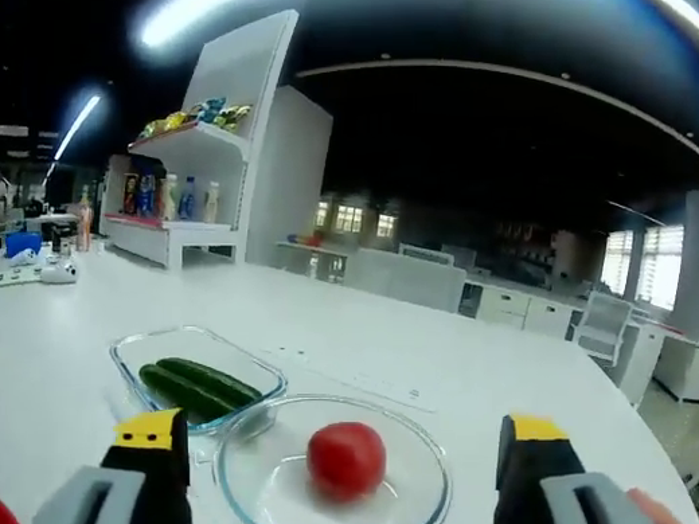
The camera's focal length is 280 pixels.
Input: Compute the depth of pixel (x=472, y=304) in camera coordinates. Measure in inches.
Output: 85.5 inches.
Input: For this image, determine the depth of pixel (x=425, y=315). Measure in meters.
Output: 0.841 meters.
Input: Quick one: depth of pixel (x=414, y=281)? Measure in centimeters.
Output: 104.1 centimeters.
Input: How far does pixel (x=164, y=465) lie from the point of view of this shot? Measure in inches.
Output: 2.0 inches.
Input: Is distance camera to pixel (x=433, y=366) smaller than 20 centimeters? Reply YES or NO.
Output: NO.
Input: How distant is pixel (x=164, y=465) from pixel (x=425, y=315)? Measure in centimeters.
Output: 84.7 centimeters.
